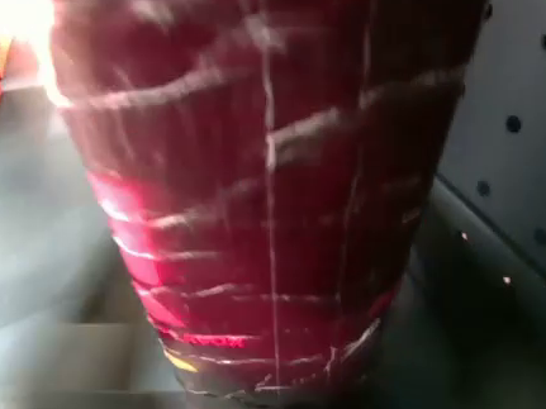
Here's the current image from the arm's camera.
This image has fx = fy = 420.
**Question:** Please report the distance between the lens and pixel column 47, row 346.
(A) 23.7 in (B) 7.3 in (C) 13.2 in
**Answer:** (B) 7.3 in

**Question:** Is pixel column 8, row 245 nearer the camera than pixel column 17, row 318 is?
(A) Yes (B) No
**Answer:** (B) No

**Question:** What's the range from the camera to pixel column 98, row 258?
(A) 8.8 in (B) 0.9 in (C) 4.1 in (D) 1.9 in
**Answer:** (A) 8.8 in

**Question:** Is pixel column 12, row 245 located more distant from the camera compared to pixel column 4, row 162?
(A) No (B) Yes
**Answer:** (A) No

